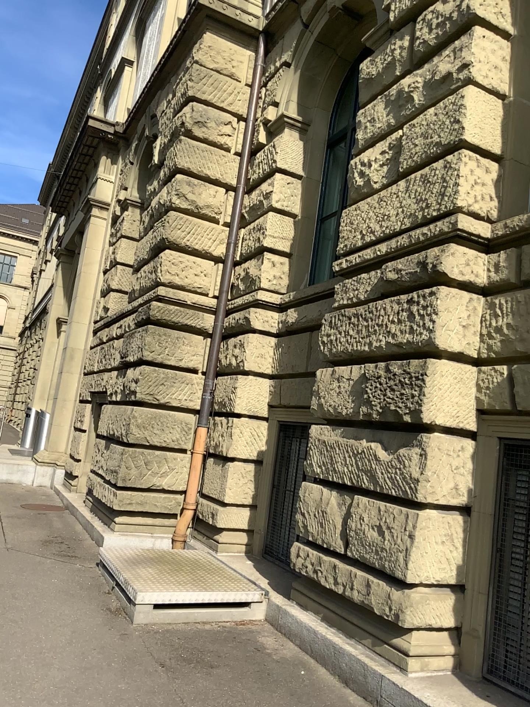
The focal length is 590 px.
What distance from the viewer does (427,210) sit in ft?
14.6

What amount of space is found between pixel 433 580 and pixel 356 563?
64 cm

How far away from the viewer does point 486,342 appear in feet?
13.4

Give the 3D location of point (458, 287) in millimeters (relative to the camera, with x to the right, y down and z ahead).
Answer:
(1346, -406, 4078)

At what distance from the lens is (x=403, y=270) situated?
14.9 feet

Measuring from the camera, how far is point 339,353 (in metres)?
4.98

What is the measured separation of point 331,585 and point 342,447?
1043 mm

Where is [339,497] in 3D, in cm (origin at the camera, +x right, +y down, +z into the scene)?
(59, 119, 461)

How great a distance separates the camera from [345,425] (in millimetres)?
4734

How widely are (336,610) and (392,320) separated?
222cm

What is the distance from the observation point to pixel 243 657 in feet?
13.9

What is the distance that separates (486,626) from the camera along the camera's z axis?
12.7ft

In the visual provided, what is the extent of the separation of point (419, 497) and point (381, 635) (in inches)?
38.5

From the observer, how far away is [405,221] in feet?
15.4

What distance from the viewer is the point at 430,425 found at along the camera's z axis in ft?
13.0

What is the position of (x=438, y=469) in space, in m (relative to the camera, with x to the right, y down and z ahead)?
(1.17, 0.82, 3.92)
